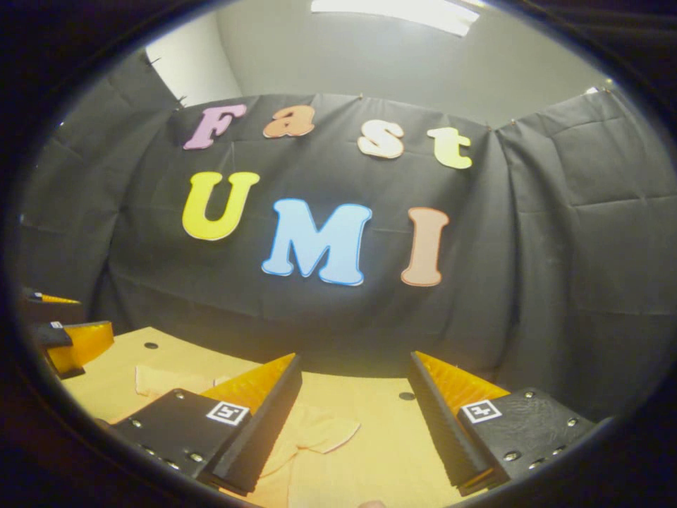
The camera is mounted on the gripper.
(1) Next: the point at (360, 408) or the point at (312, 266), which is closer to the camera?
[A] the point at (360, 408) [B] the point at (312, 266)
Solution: A
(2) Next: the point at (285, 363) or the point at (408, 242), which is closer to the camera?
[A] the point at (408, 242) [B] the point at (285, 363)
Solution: B
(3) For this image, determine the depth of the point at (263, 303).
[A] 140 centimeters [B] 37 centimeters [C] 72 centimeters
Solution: C
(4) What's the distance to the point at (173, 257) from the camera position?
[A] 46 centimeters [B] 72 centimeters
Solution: B
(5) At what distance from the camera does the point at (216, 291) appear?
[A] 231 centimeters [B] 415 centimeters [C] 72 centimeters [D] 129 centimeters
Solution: C
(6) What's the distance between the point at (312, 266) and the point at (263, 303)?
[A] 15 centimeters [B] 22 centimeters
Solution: B
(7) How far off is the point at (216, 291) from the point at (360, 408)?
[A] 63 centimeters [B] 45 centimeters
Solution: A
